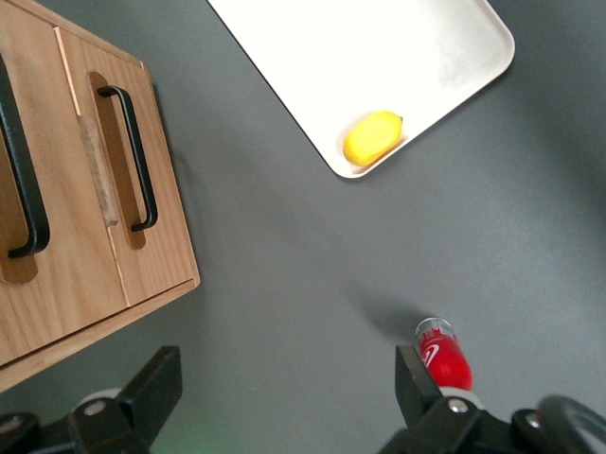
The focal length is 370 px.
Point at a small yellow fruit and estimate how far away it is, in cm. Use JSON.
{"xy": [377, 132], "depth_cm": 43.7}
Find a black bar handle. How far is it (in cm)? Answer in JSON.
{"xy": [110, 90], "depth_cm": 40.6}
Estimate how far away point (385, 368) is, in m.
0.519
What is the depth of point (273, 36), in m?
0.491
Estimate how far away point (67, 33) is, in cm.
38.6
